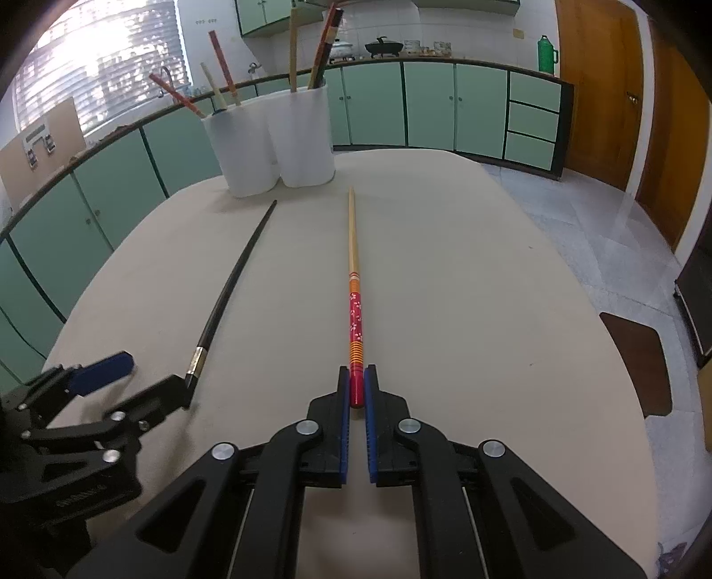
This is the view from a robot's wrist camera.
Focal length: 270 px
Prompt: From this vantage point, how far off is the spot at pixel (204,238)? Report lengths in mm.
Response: 262 millimetres, roughly.

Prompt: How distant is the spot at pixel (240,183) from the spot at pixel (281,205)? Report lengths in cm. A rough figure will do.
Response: I'd say 8 centimetres.

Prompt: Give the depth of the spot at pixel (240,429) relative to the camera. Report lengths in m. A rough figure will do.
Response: 0.12 metres or so.

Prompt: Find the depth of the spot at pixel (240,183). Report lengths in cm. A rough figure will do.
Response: 30 centimetres from the camera.

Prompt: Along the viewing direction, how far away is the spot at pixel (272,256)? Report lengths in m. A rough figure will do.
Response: It's roughly 0.22 metres from the lens.

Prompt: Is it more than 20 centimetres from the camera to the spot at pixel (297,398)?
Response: nope

